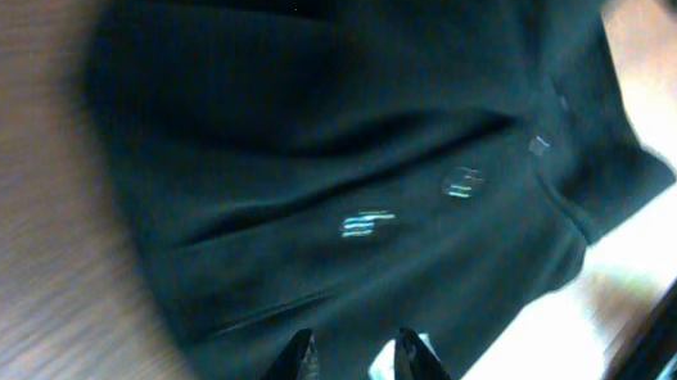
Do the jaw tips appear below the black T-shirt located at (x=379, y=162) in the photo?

yes

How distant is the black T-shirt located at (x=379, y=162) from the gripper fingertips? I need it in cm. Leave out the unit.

11.4

